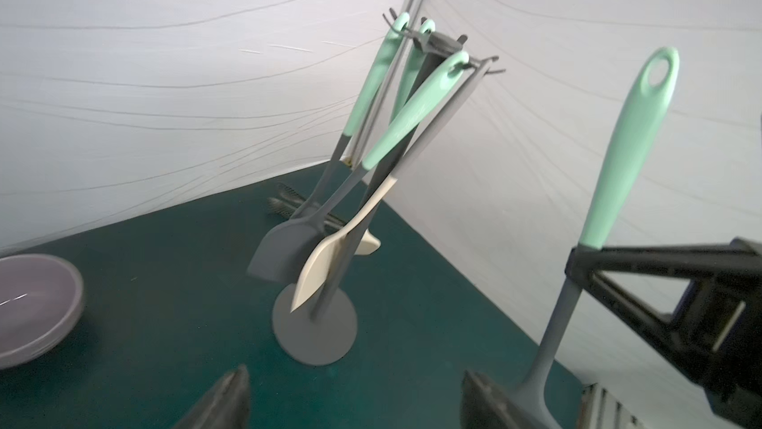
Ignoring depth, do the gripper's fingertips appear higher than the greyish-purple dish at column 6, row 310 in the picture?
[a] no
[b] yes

[a]

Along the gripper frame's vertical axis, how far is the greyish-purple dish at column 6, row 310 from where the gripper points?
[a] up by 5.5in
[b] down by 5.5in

[b]

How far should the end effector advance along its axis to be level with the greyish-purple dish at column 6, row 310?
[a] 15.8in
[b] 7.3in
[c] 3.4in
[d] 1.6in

[b]

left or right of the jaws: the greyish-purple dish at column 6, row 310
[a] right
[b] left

[b]

